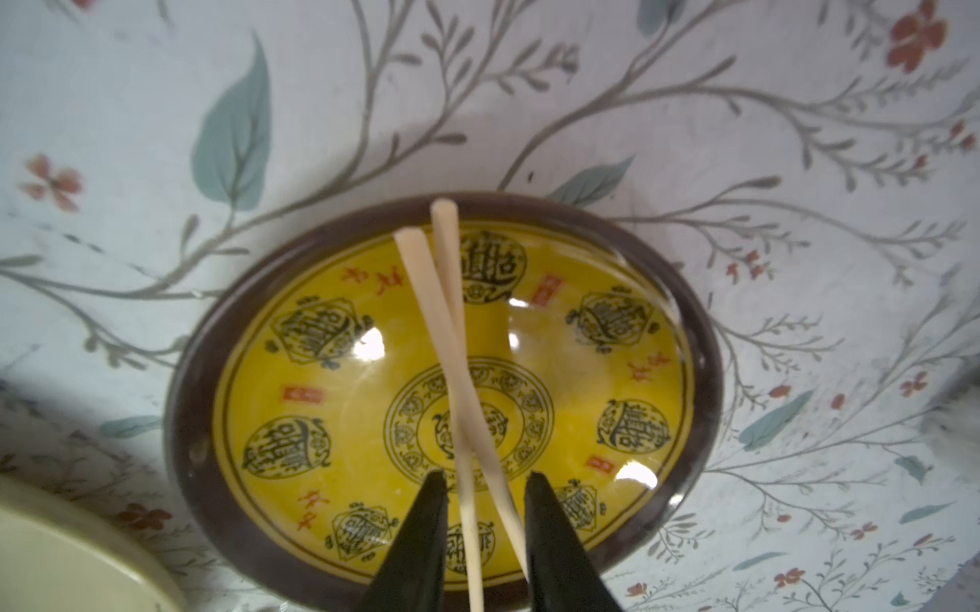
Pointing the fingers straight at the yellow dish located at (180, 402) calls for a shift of 7.0 cm left and 3.4 cm up.
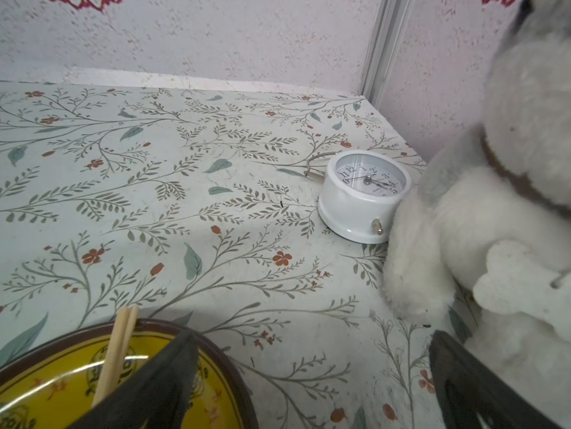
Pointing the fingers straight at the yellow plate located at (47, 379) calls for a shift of 13.6 cm left and 3.8 cm down.
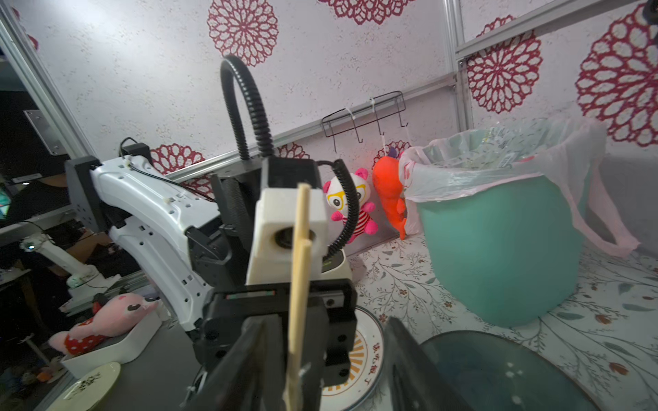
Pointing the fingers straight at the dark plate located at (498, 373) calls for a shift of 23.1 cm right and 24.4 cm down.
